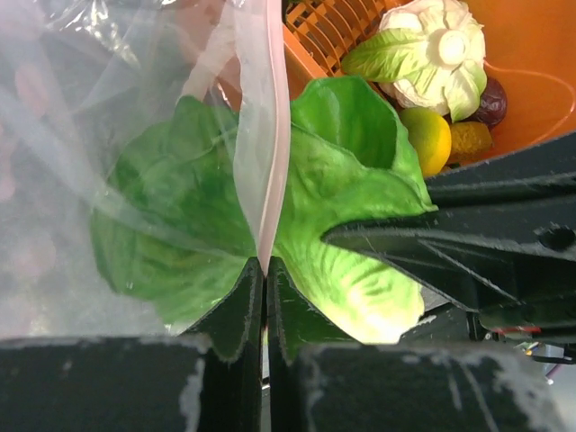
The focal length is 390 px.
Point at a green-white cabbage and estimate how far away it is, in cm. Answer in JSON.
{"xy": [422, 58], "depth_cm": 35.3}
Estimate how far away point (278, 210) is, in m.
0.139
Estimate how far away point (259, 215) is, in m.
0.140
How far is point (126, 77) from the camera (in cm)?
35.6
